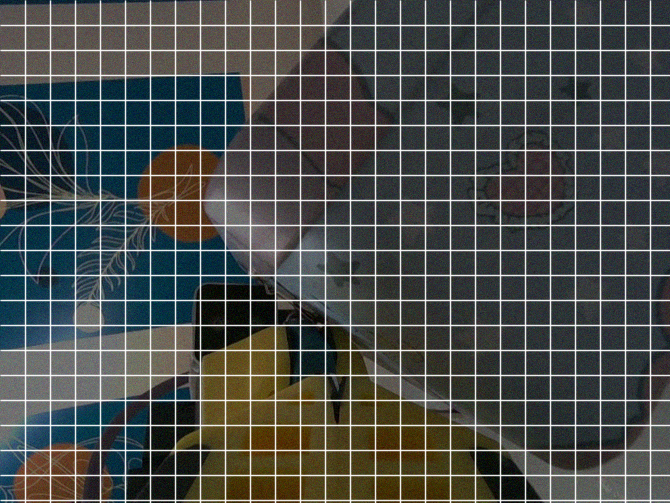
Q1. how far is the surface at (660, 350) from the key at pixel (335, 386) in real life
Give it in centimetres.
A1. 5.9

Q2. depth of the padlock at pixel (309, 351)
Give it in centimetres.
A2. 11.2

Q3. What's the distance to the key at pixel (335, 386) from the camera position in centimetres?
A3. 8.6

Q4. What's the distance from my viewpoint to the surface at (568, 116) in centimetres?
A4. 7.0

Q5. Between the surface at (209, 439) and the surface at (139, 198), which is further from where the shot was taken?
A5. surface at (139, 198)

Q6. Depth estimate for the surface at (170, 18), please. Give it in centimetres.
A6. 63.4

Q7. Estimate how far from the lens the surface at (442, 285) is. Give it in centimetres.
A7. 7.1

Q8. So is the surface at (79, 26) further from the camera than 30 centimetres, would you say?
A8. Yep.

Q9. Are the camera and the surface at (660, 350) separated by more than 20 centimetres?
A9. Nope.

